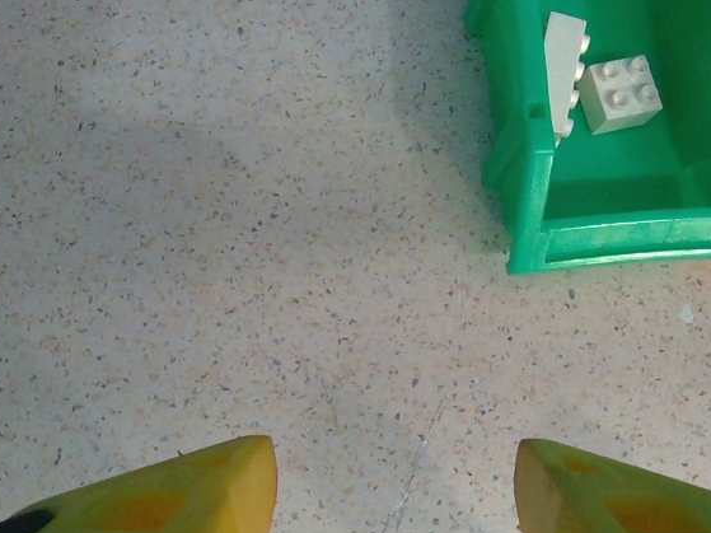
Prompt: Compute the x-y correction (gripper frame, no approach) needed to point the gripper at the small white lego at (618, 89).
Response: right: 11.6cm, then up: 4.6cm

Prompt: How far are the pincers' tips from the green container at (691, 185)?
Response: 24.9cm

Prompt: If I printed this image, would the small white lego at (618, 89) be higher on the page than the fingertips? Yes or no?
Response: yes

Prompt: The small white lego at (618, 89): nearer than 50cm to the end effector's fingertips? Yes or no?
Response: yes

